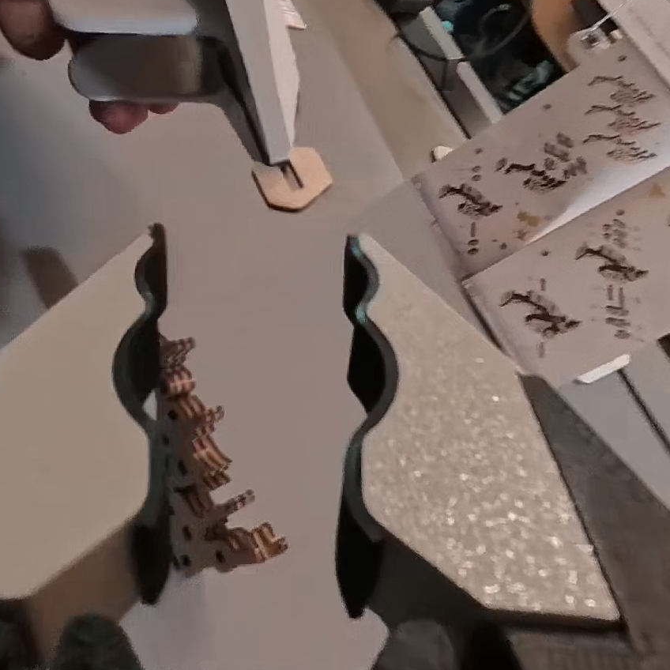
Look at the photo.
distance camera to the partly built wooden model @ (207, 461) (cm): 18.0
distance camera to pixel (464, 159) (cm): 45.6
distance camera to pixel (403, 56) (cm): 63.5
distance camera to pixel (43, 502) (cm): 7.1
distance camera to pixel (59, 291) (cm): 20.8
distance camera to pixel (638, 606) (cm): 6.9
